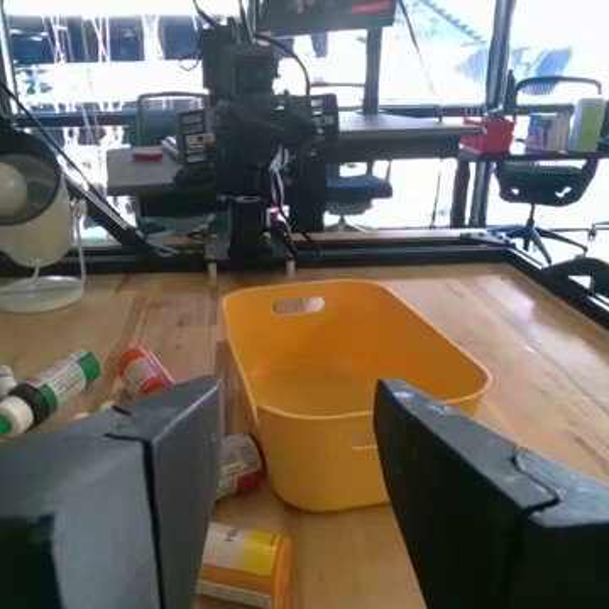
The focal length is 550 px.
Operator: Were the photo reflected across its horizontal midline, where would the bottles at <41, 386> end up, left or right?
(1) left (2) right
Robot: (1)
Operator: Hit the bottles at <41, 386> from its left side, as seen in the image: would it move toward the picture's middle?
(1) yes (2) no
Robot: (1)
